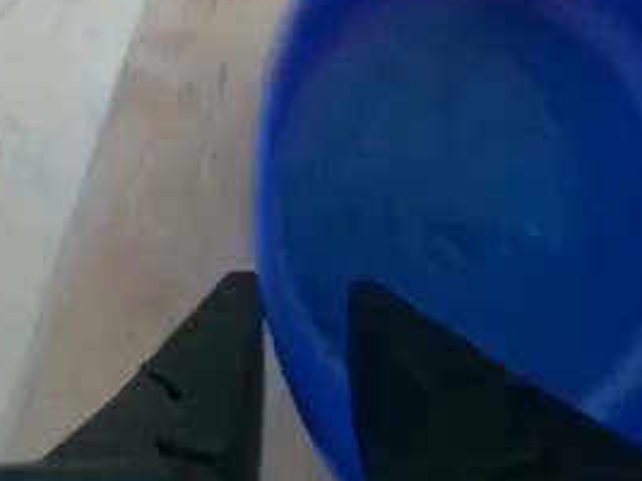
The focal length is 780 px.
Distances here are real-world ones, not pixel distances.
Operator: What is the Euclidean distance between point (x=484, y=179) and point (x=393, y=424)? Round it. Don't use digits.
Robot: Eight centimetres.
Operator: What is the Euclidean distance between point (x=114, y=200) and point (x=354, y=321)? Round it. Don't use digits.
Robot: Five centimetres.
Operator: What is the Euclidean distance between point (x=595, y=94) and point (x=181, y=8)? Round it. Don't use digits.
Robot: Nine centimetres.
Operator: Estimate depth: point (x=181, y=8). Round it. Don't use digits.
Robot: Fourteen centimetres.
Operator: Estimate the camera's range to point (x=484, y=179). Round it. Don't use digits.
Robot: Sixteen centimetres.
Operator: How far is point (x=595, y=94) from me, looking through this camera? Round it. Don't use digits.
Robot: Seventeen centimetres.
